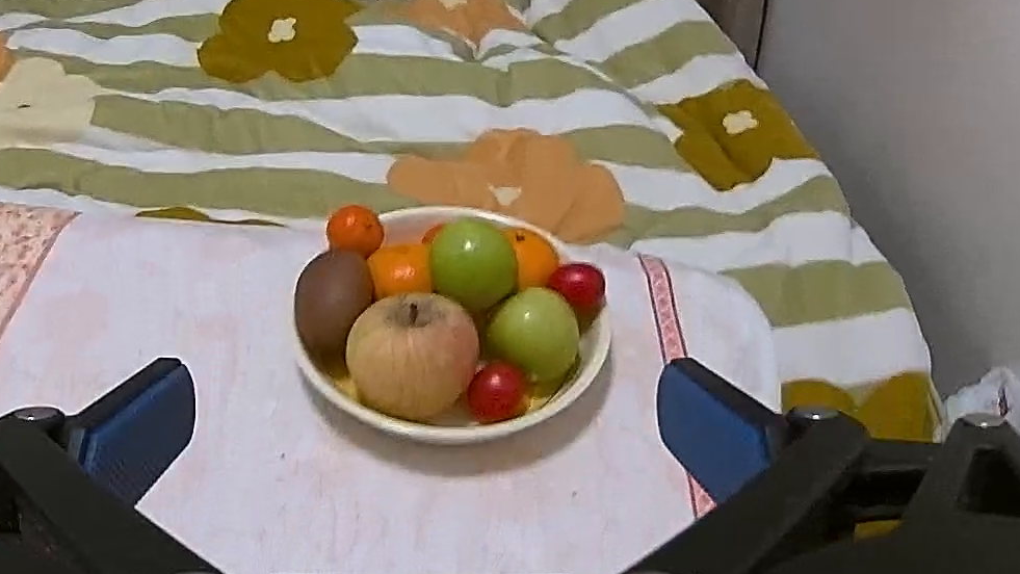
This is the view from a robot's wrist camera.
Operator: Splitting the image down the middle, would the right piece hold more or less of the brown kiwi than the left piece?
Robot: less
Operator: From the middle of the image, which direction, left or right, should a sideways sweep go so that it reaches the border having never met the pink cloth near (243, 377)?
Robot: right
